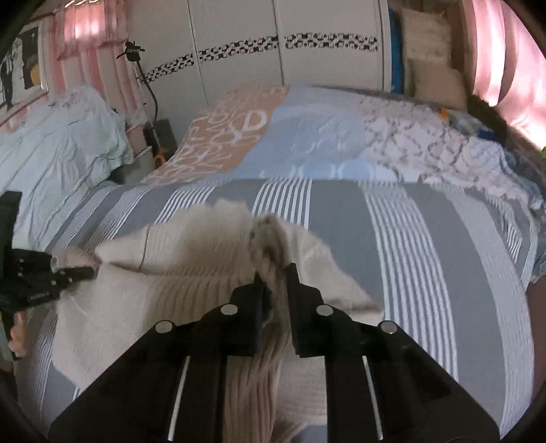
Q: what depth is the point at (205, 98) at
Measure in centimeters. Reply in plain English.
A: In this image, the depth of the point at (205, 98) is roughly 205.6 centimeters.
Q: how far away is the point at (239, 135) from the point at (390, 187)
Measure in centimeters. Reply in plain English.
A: From the point at (390, 187) to the point at (239, 135) it is 88.0 centimeters.
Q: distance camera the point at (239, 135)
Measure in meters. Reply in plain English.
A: The depth of the point at (239, 135) is 1.028 meters.
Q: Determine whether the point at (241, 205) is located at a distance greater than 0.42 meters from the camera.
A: nope
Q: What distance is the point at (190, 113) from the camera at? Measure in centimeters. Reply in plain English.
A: The camera sees the point at (190, 113) at a depth of 219.6 centimeters.
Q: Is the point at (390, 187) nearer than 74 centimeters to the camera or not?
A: yep
